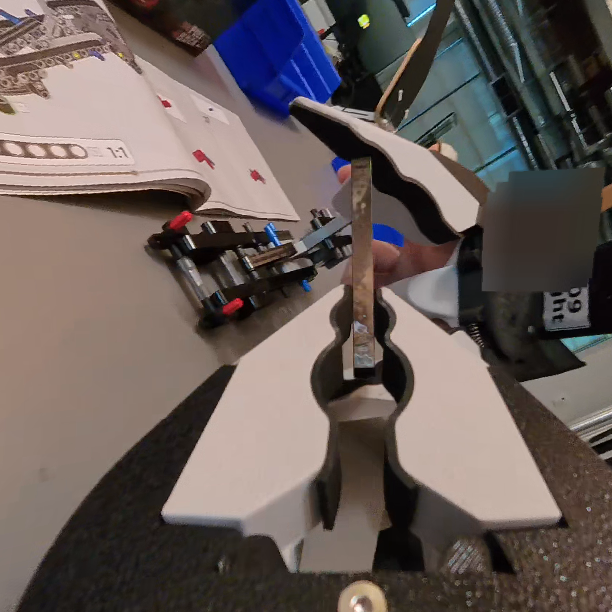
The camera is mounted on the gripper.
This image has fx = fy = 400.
What's the depth to the surface at (283, 351) in meters? Just the number.
0.102

What's the range from the camera to the surface at (305, 293) in meters? Just the number.
0.368

How far is the surface at (201, 250) from where the picture was taken in meters? Just the number.
0.228

Farther one, the surface at (349, 444) or the surface at (245, 2)?
surface at (245, 2)

Report the point-to-point distance between the surface at (283, 351) and the surface at (245, 2). In meters, please. Just the number.
0.424

Please determine how far apart the surface at (349, 444) and the surface at (223, 316) are. In meters, please. Just the number.
0.143

How far away from the viewer does the surface at (140, 92) sit in meters? Just the number.
0.241

Where along the depth axis is the surface at (223, 316), counting from the camera in meters? Just the number.
0.212

